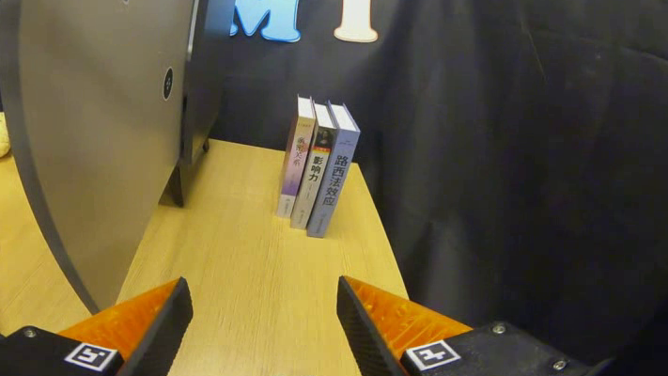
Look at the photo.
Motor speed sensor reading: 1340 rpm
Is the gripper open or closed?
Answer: The gripper is open.
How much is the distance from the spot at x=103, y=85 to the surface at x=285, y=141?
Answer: 890 mm
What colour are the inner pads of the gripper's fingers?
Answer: The inner pads of the gripper's fingers are orange.
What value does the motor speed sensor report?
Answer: 1340 rpm
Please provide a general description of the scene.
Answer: Three books with Chinese characters on their spines stand side by side on a light wooden surface, in front of dark fabric. A large grey panel occupies the left side, and parts of large decorative letters are visible at the top. Two gripper fingers extend into view from the bottom.
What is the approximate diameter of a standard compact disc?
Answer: Approximately 12 centimetres.
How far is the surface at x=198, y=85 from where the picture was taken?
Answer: 411 mm
